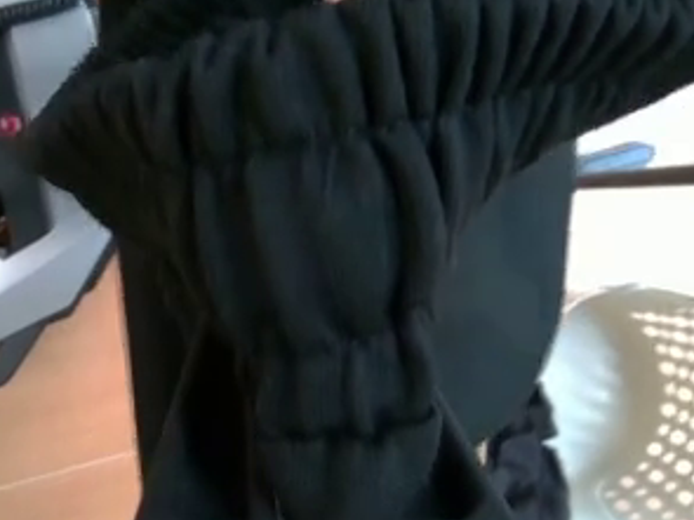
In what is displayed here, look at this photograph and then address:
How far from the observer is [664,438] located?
3.707 ft

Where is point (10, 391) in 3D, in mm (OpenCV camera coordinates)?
(-525, 204, 1115)

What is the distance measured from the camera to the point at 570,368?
3.981 ft

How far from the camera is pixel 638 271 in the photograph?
47.77 inches

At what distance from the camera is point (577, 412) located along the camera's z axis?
1.216m

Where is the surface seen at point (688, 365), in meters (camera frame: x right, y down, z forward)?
(0.453, 0.144, 1.081)

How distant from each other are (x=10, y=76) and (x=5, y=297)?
255mm

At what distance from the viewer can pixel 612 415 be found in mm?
1197

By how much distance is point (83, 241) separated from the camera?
2.821 ft

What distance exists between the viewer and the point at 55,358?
1120mm

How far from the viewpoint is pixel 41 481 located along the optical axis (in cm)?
113.7

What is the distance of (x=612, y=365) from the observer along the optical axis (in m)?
1.195

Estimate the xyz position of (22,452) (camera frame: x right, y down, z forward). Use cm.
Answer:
(-51.5, 30.5, 112.9)
